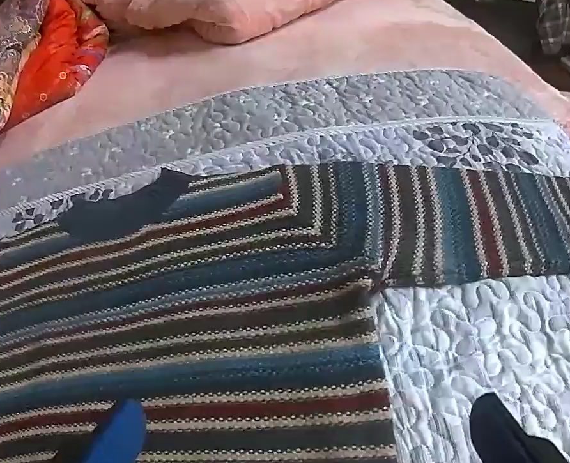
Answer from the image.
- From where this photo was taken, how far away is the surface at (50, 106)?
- 75.5 cm
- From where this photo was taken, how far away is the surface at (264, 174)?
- 45.2 cm
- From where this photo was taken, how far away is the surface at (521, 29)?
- 133.2 cm
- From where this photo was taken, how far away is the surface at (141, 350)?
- 33.2 cm
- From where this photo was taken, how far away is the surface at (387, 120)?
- 51.0 cm
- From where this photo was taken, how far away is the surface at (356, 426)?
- 25.9 cm
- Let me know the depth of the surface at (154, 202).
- 45.5 cm
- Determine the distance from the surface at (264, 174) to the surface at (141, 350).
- 23.6 cm
